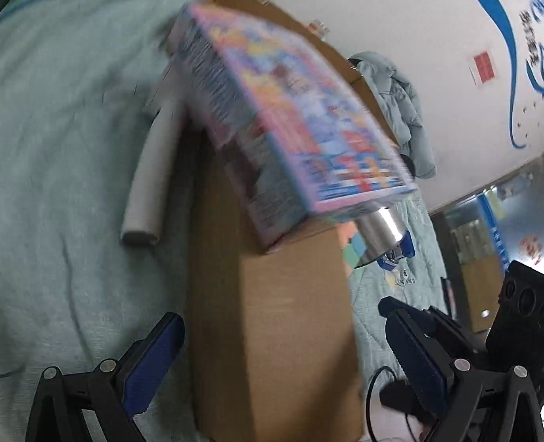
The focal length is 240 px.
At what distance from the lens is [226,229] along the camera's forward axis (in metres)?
0.128

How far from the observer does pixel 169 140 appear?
0.541 feet

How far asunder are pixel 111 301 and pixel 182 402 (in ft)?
0.271

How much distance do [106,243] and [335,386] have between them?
0.554 feet

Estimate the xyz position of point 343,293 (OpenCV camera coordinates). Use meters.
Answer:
(0.043, 0.044, 0.139)

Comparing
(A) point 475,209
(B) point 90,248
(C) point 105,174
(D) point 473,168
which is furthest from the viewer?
(A) point 475,209

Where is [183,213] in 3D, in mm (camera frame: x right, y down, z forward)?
(-72, -7, 192)

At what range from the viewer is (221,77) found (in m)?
0.117

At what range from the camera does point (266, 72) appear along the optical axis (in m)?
0.127

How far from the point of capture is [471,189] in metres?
2.244

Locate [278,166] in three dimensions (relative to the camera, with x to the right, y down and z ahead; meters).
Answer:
(0.003, -0.022, 0.099)

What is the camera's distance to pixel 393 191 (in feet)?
0.462

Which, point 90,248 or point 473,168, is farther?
point 473,168

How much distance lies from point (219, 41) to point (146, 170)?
0.097m

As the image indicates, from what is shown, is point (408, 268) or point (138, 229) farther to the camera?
point (408, 268)

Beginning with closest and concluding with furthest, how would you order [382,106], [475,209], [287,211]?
[287,211] → [382,106] → [475,209]

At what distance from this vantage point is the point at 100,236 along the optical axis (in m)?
0.139

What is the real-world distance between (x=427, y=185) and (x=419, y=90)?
4.182 ft

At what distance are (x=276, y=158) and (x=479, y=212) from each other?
129.95 inches

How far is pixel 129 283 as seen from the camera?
0.464ft

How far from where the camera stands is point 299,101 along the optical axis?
128 mm

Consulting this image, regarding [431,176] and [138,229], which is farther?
[431,176]

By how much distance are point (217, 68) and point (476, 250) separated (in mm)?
3219
